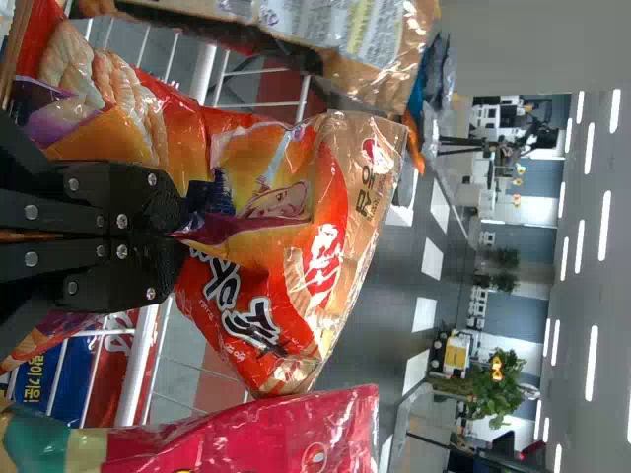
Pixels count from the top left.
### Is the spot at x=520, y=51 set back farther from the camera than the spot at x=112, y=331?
Yes

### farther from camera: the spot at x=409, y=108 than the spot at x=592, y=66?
No

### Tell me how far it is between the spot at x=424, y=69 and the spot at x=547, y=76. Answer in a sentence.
That's roughly 0.90 m.

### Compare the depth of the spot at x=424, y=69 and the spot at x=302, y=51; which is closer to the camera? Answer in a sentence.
That's the spot at x=302, y=51.

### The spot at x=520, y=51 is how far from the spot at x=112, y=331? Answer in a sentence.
It's about 1.99 m.

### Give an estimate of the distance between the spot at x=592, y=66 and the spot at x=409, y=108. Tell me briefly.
About 1.04 m, straight-line.

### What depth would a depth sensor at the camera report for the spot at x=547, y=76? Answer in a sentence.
The camera is 1.85 m from the spot at x=547, y=76.

